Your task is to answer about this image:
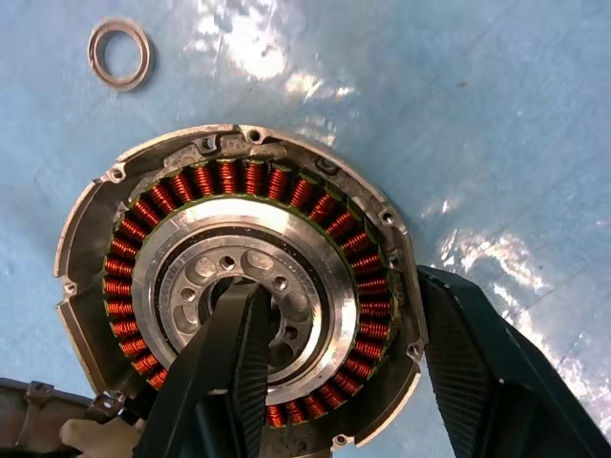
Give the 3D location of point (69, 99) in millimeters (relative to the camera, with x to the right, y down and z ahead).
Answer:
(-74, -43, 116)

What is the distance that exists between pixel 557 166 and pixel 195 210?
4.01 inches

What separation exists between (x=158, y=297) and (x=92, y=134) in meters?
0.056

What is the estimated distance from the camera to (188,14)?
10.5cm

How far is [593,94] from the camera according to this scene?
10.0 cm

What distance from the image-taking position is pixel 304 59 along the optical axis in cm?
10.5

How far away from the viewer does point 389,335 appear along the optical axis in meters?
0.103

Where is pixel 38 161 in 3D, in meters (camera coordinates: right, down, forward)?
(-0.088, -0.025, 0.122)

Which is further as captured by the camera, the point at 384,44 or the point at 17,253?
the point at 17,253

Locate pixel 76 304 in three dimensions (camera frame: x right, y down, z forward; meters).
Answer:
(-0.069, 0.021, 0.112)

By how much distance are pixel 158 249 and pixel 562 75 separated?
0.120m

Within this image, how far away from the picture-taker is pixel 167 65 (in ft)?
0.354

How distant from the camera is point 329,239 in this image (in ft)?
0.330

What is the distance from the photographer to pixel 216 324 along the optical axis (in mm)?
78

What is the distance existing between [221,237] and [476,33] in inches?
3.46

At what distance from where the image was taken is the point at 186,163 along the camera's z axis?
0.353 ft

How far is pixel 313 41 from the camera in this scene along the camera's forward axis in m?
0.104

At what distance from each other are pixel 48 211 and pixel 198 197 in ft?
0.197

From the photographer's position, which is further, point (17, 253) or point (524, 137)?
point (17, 253)

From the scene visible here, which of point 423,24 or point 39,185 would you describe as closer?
point 423,24

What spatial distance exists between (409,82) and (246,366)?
85 millimetres
